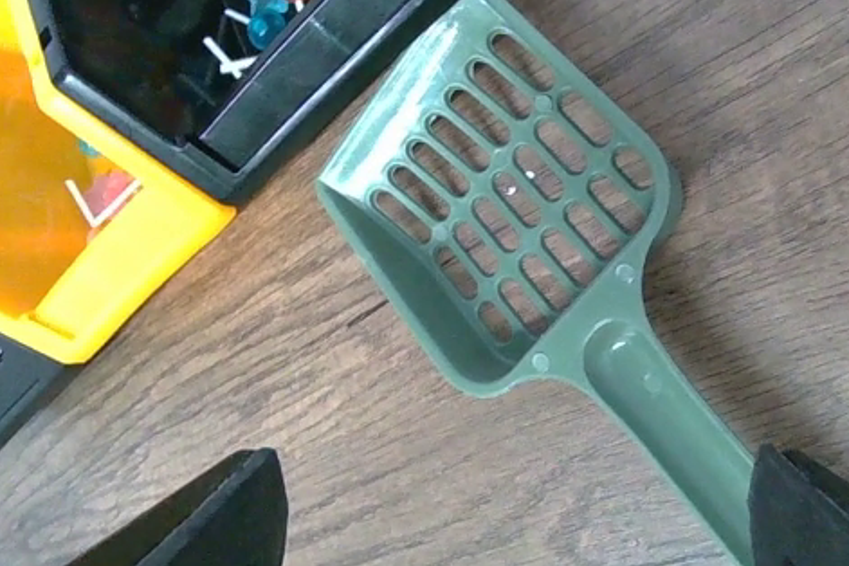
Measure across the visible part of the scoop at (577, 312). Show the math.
True size ≈ 7.1 cm
Endpoints: (494, 396), (680, 210)
Size in the image = √((680 - 494)² + (396 - 210)²) = 263 px
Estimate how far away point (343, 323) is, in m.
0.256
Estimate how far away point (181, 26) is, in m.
0.263
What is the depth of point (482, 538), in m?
0.220
